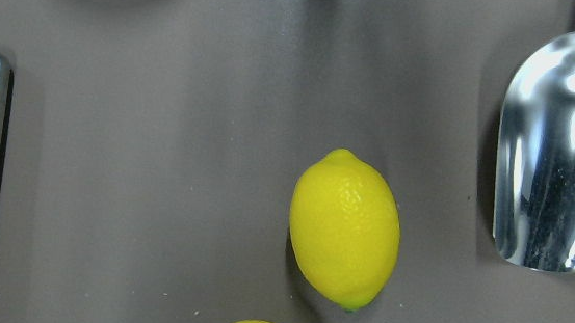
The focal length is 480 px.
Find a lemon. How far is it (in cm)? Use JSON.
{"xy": [344, 222], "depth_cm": 26.4}
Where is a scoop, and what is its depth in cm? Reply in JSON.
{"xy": [534, 194], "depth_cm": 30.6}
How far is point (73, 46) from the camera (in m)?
0.362
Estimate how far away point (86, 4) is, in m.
0.366
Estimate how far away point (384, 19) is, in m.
0.343
